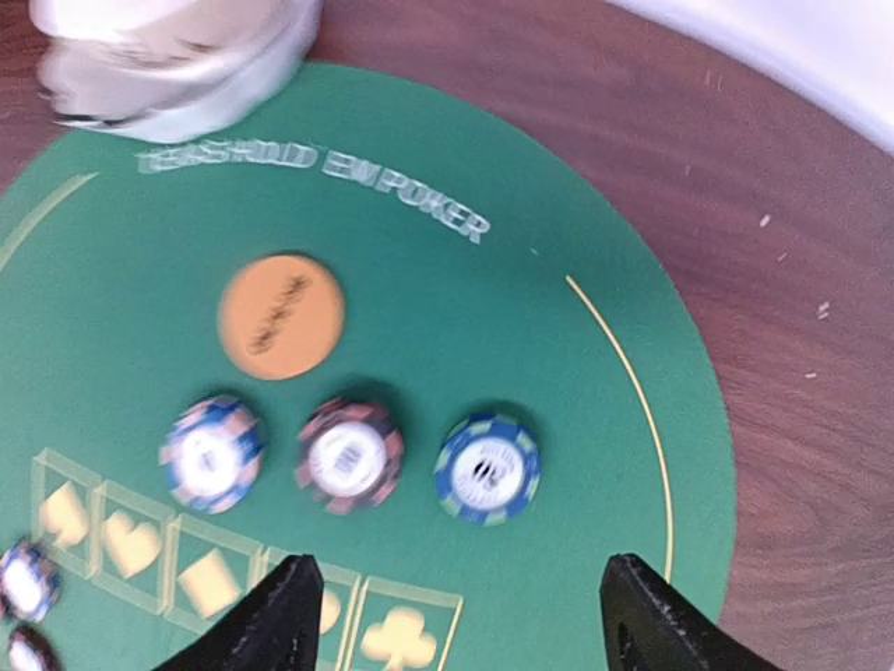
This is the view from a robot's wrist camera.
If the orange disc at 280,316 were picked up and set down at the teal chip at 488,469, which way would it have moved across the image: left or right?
right

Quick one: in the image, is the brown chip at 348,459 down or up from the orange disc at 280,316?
down

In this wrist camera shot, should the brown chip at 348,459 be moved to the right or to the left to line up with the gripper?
right

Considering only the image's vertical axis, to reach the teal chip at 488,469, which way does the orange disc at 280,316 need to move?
down

